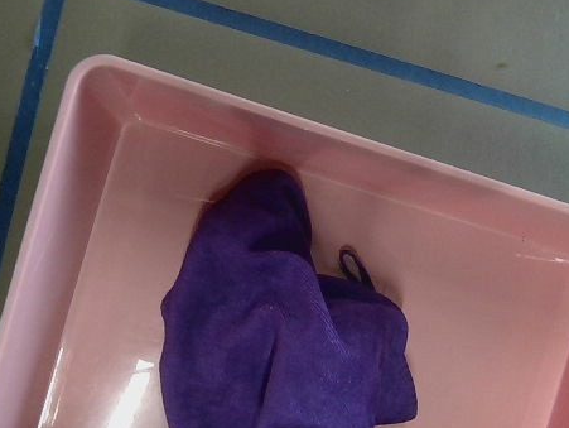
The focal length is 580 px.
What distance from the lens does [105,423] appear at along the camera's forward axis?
0.326 metres

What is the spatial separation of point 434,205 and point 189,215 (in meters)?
0.143

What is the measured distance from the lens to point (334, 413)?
0.895ft

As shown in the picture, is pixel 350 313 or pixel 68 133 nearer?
pixel 68 133

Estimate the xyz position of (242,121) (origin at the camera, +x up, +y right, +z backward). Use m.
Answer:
(0.041, -0.019, -0.260)

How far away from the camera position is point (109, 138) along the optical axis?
305mm

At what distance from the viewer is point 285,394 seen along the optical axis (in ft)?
0.885

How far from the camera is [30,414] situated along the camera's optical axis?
0.296 meters

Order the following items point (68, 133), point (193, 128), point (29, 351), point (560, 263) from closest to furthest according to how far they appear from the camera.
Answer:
point (68, 133) → point (29, 351) → point (193, 128) → point (560, 263)

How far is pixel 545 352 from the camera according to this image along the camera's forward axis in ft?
1.202

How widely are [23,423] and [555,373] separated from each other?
31.2 cm

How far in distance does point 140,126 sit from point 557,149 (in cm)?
25.4

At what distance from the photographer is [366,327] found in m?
0.294

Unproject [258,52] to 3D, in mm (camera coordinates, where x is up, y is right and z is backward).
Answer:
(93, -15, -337)

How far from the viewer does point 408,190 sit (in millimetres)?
325

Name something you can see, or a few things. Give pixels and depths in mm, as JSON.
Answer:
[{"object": "crumpled purple cloth", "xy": [284, 394], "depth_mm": 270}, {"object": "pink tray", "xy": [95, 294], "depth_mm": 323}]

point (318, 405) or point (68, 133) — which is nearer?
point (68, 133)

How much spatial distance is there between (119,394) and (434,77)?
0.262 meters
